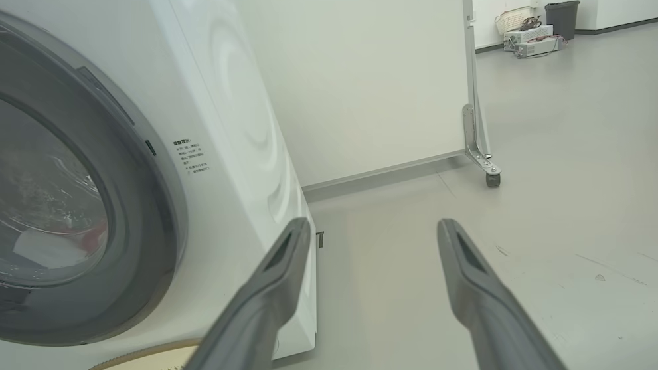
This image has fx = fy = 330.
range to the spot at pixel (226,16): 62 cm
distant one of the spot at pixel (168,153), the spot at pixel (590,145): the spot at pixel (590,145)
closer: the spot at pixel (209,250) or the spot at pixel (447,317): the spot at pixel (209,250)
